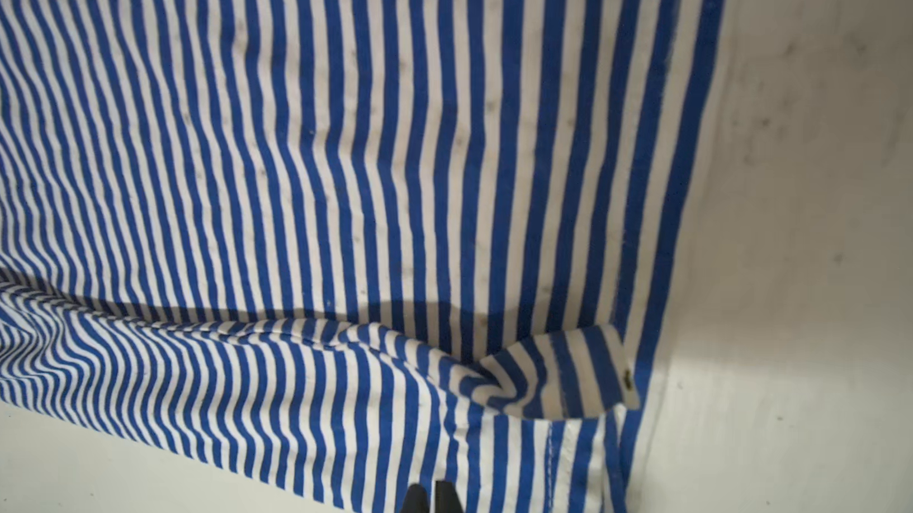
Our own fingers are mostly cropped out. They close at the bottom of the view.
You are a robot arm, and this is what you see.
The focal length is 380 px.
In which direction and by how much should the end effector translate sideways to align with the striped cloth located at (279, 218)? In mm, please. It comes to 52 mm to the left.
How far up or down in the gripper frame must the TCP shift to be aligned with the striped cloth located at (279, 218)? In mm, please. Go 47 mm up.
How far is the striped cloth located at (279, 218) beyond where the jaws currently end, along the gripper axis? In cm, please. 7.2 cm.
